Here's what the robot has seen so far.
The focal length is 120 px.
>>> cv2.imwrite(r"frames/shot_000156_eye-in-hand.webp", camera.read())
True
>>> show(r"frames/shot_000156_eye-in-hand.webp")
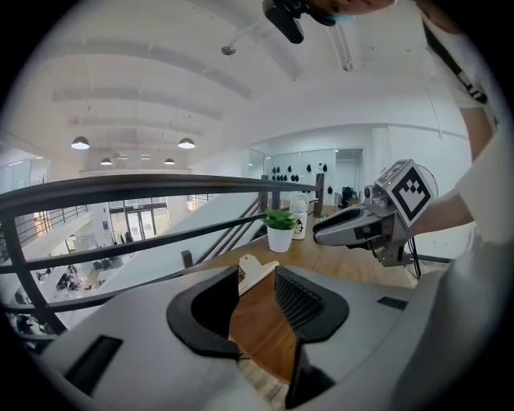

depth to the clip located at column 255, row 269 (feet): 1.0
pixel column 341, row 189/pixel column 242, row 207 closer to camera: pixel column 242, row 207
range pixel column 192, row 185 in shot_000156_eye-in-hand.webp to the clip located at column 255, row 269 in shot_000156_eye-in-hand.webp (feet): 1.2
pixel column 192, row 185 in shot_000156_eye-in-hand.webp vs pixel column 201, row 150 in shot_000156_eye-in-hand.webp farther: pixel column 201, row 150 in shot_000156_eye-in-hand.webp
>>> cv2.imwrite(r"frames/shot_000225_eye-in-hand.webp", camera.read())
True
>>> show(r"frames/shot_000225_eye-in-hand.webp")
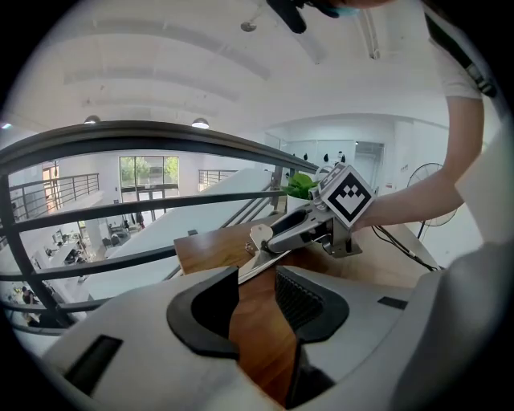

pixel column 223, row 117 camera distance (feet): 13.5
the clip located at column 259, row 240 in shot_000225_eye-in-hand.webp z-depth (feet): 0.8
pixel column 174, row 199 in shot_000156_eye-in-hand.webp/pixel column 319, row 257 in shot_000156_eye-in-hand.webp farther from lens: pixel column 174, row 199 in shot_000156_eye-in-hand.webp
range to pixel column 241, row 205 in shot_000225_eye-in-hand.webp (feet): 8.4
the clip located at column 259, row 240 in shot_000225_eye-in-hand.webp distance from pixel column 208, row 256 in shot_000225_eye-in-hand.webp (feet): 0.3
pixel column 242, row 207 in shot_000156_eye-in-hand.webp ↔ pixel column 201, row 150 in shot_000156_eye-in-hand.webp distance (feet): 13.0
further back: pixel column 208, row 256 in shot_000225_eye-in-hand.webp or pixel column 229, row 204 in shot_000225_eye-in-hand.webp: pixel column 229, row 204 in shot_000225_eye-in-hand.webp
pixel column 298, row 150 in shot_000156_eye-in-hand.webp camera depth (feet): 13.6
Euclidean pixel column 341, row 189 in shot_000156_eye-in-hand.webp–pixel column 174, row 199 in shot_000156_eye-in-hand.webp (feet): 29.7
